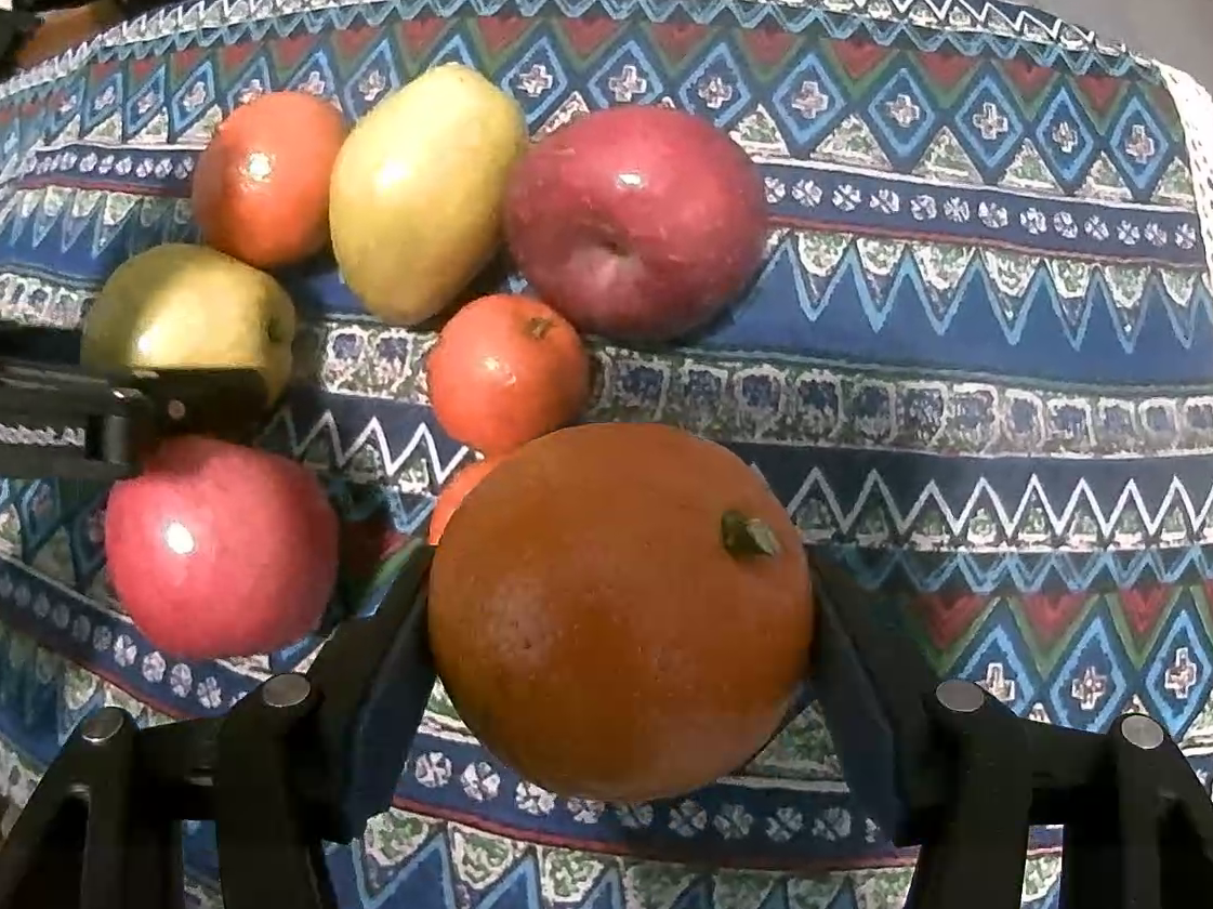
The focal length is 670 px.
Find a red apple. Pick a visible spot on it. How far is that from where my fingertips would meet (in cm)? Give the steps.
Where the fingertips would meet: at (629, 579), depth ≈ 12.9 cm
Red apple: at (636, 210), depth ≈ 16.3 cm
Forward = object depth − fingertip depth = 16.3 − 12.9 = 3.4 cm
Right of the fingertips ≈ 0.2 cm
Down from the fingertips ≈ -8.3 cm
Straight-line distance = √(forward² + right² + down²) = √(3.4² + 0.2² + (-8.3)²) = 9.0 cm
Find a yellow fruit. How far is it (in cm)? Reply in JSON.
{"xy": [420, 175], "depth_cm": 17.8}
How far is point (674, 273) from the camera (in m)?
0.17
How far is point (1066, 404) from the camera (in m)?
0.19
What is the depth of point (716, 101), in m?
0.24
